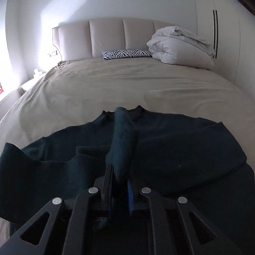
how far away is the spot at pixel (52, 187) from the bundled white duvet at (179, 45)
Report lengths in cm. Answer in a sentence.
The bundled white duvet at (179, 45) and the spot at pixel (52, 187) are 116.8 cm apart.
Where along the depth axis is the zebra-print pillow at (128, 54), counting from the camera in cm? Answer in a sentence.
The range from the camera to the zebra-print pillow at (128, 54) is 118.1 cm.
Can you estimate how far the dark green sweater at (167, 149) is from the zebra-print pillow at (128, 54) in cm? Answer in a sentence.
Measured point to point, the zebra-print pillow at (128, 54) and the dark green sweater at (167, 149) are 130.4 cm apart.
Based on this photo, what's the distance between the headboard at (106, 37) and the bed at (138, 84) in cm? Answer in a sentence.
The Euclidean distance from the headboard at (106, 37) to the bed at (138, 84) measures 130.2 cm.
closer to camera: the dark green sweater at (167, 149) or the headboard at (106, 37)? Answer in a sentence.
Between the dark green sweater at (167, 149) and the headboard at (106, 37), the lens is nearest to the dark green sweater.
depth of the spot at pixel (52, 187)
Report lengths in cm. Answer in a sentence.
The z-distance from the camera to the spot at pixel (52, 187) is 13.5 cm.
Could you estimate how far the spot at pixel (94, 139) is from the camera in cm? Answer in a sentence.
The distance between the lens and the spot at pixel (94, 139) is 22.9 cm.
